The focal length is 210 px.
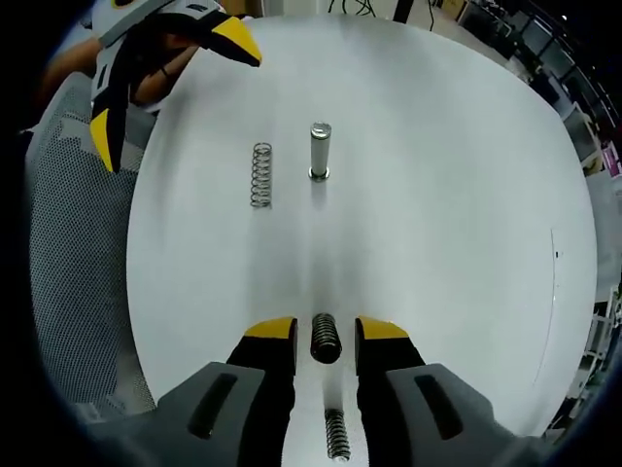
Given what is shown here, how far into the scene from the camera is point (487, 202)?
16.3cm

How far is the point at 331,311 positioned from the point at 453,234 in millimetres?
123

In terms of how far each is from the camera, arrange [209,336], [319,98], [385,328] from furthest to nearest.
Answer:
[319,98], [209,336], [385,328]

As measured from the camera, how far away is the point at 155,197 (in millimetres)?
156

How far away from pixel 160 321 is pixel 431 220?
10.18 inches

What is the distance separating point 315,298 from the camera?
14.4 centimetres

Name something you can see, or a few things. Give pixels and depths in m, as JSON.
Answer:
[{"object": "upright pin", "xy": [326, 341], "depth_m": 0.093}]

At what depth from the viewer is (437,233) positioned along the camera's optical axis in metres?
0.15

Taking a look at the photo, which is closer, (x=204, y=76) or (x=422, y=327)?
(x=422, y=327)

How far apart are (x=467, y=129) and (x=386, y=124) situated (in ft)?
0.39

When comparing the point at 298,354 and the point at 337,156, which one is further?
the point at 337,156

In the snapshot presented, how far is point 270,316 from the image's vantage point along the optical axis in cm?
14.0

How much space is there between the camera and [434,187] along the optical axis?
0.16 metres

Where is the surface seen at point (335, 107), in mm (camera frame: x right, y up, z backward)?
(17, 122, -176)

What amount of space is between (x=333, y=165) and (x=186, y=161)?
5.62 inches

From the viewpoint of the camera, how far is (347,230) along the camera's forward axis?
0.503 ft

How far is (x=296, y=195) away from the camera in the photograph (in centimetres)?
15.8

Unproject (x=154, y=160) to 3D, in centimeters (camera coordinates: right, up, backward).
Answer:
(-18.2, 7.9, -16.4)
